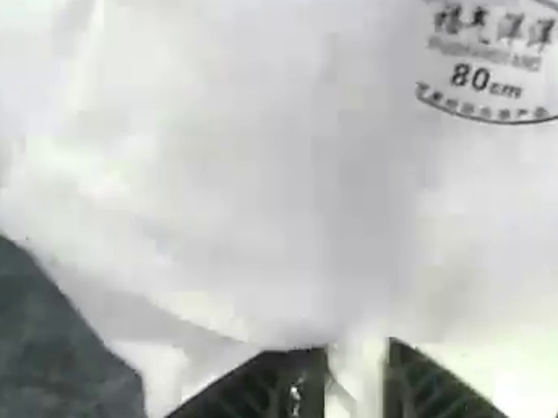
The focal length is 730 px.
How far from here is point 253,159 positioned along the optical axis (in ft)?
0.441

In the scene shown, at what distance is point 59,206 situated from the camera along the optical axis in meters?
0.140

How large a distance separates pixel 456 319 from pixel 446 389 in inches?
1.15

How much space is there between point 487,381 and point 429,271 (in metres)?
0.027

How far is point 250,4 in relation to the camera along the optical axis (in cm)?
12.5

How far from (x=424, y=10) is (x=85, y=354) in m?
0.100

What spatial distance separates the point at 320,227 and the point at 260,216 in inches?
0.45

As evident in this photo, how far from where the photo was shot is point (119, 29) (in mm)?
129

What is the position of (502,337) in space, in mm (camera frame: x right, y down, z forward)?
(44, 26, 140)

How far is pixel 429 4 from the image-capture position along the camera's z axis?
12.3cm

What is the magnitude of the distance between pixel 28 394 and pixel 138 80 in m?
0.079

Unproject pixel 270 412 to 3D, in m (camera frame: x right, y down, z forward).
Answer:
(-0.001, 0.031, 0.112)

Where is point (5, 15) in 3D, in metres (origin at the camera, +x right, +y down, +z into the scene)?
(-0.044, -0.032, 0.129)

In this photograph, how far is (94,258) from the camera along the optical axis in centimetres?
14.3

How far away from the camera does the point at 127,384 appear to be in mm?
164

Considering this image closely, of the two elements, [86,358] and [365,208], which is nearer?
[365,208]

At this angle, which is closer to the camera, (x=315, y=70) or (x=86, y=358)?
(x=315, y=70)

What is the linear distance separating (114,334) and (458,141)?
0.262 ft

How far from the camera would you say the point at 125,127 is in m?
0.134

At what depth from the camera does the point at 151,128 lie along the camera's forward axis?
0.134 meters
